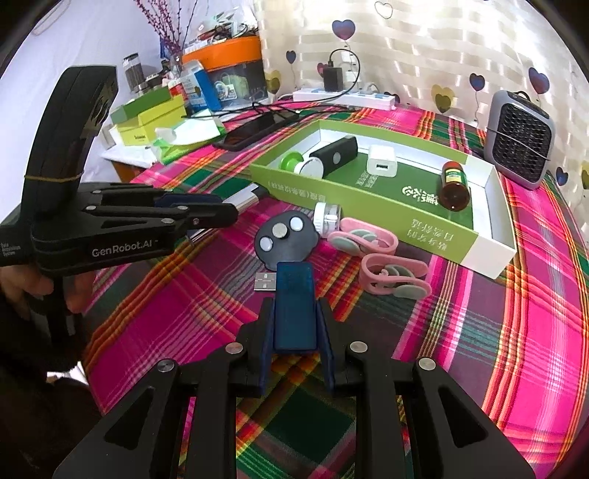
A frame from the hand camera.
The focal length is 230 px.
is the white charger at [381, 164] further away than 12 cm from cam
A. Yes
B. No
A. Yes
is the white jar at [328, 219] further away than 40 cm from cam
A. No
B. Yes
A. No
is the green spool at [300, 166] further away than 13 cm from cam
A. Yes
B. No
A. Yes
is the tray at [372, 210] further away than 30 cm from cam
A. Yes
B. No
B. No
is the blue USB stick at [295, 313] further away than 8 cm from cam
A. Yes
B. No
A. Yes
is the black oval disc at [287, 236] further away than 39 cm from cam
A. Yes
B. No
B. No
